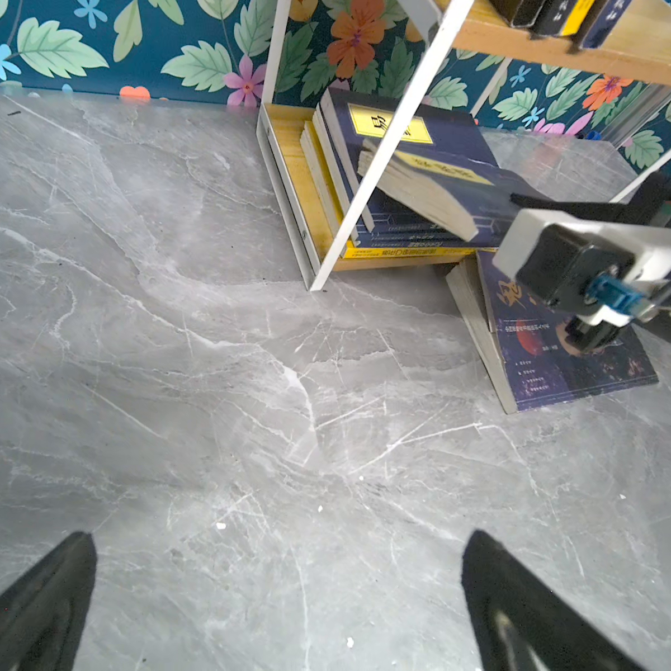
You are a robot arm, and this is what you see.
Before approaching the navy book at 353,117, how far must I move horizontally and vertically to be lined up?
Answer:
right 0.066 metres, up 0.103 metres
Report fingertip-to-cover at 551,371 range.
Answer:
roughly 0.377 metres
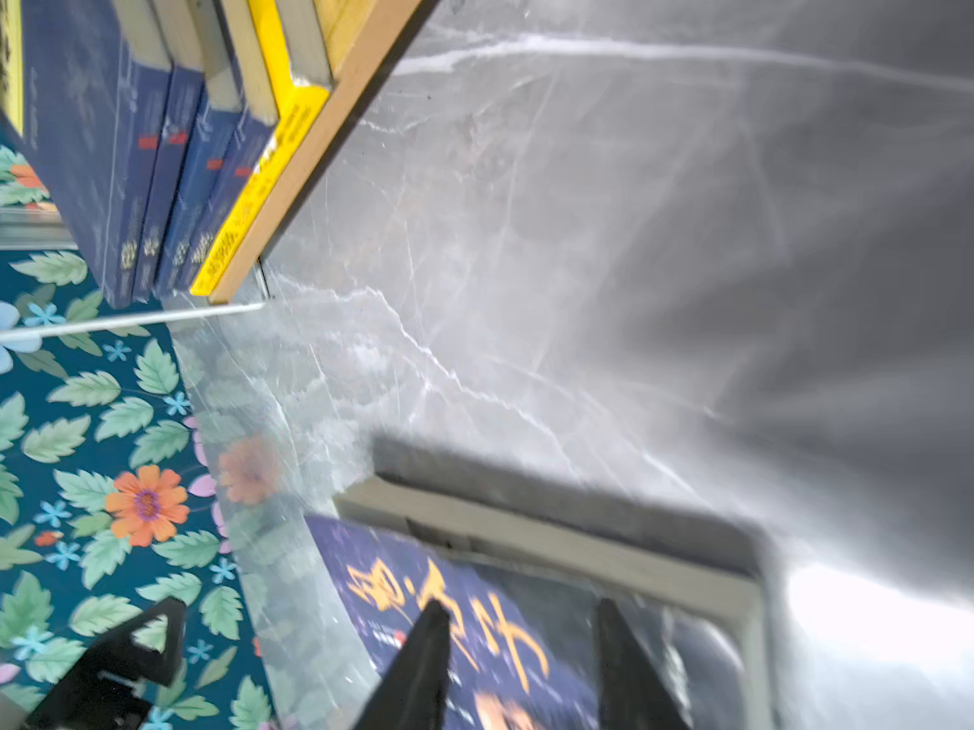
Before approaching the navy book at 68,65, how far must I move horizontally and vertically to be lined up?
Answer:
left 0.158 metres, up 0.109 metres
